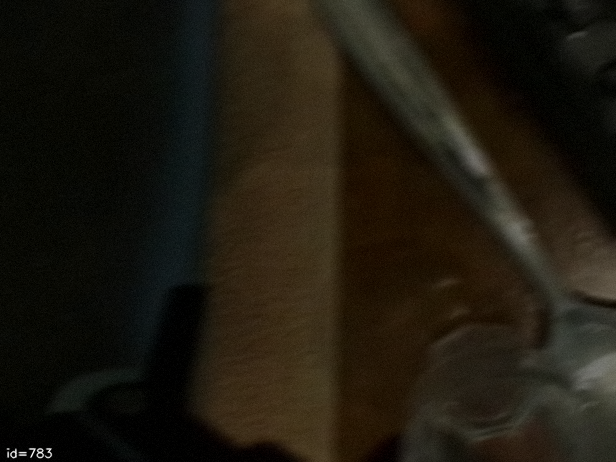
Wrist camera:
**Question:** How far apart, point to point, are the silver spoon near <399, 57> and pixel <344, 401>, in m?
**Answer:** 0.106 m

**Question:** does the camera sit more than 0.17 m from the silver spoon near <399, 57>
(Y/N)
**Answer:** Y

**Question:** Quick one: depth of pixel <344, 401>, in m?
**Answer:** 0.274 m

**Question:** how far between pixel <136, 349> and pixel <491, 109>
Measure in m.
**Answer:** 0.120 m

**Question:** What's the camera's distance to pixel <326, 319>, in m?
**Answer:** 0.268 m

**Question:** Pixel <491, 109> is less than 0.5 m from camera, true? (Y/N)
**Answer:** Y

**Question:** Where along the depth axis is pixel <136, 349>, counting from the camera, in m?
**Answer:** 0.242 m

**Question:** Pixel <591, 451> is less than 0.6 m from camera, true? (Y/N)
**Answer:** Y

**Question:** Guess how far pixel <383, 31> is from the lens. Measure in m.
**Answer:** 0.244 m

